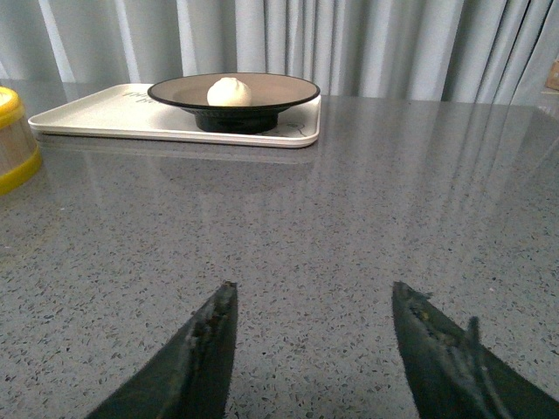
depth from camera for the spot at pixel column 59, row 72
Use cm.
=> About 72.8cm
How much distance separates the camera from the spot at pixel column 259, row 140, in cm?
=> About 40.3cm
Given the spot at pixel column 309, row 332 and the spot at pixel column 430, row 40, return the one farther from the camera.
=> The spot at pixel column 430, row 40
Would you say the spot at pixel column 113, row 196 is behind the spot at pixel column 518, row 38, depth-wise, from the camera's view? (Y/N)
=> N
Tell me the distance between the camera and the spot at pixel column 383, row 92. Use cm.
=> About 66.9cm
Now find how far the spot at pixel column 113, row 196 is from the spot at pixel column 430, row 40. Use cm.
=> About 59.6cm
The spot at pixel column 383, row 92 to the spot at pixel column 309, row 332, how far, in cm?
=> About 60.1cm
